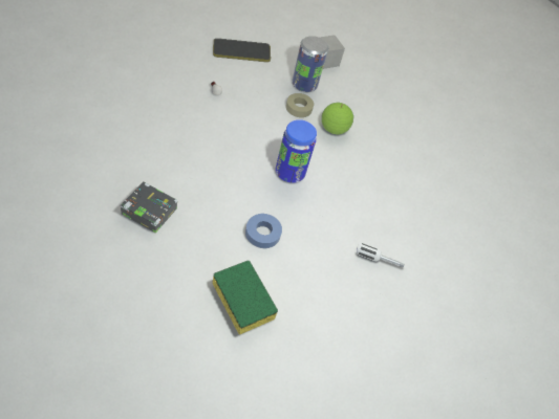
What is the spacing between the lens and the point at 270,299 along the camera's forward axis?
948 mm

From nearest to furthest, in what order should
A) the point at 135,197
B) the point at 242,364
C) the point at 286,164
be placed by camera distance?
the point at 242,364 → the point at 135,197 → the point at 286,164

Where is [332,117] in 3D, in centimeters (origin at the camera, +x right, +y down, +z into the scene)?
(11.8, -20.3, 121.6)

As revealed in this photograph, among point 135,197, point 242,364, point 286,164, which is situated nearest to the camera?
point 242,364

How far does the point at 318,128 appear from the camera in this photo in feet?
4.166

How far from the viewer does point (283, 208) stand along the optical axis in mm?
1113

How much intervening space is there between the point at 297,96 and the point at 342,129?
0.147 m

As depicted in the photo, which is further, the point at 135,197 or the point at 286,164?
the point at 286,164

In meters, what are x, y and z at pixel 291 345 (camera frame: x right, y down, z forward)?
(0.019, 0.231, 0.940)

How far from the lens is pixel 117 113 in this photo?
47.08 inches

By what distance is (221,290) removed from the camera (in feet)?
3.096

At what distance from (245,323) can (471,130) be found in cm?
78.3

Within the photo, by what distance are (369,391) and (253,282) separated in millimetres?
264

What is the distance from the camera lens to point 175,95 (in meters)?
1.258

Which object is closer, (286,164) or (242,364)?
(242,364)

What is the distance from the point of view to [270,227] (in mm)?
1070

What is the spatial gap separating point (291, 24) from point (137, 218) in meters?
0.768

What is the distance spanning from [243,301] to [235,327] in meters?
0.047

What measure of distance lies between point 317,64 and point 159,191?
48.8 cm

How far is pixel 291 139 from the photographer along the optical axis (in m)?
1.062

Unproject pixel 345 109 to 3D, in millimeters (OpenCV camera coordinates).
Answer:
(147, -223, 1223)

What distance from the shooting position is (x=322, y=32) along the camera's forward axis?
1.497 metres
